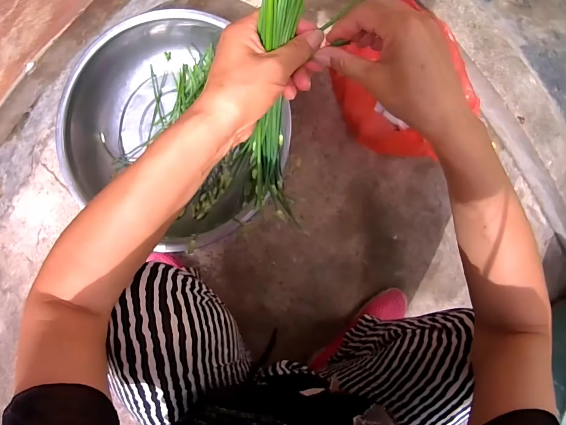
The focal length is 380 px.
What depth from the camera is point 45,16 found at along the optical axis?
486 mm

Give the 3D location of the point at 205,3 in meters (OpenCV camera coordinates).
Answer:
(-0.132, -0.379, 0.599)

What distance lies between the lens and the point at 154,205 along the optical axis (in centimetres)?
26.2

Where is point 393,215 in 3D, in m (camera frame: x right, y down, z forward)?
(0.204, 0.007, 0.674)

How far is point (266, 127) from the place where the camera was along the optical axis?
320 millimetres

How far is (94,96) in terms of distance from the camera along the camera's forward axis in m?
0.54

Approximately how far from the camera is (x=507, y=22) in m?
0.52

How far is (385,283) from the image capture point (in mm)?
694

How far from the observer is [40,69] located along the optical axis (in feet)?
1.71

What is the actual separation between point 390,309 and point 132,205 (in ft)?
1.80

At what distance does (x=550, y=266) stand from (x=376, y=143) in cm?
54.2

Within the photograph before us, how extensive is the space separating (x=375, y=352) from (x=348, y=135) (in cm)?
37.4

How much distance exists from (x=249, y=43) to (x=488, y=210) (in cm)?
21.5

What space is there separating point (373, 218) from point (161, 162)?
49.0 cm

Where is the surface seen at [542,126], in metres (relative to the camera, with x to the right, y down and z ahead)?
(0.497, -0.152, 0.577)

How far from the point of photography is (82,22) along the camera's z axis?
1.711 feet

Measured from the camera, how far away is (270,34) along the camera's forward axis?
0.26 metres

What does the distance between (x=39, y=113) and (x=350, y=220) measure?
0.63 metres
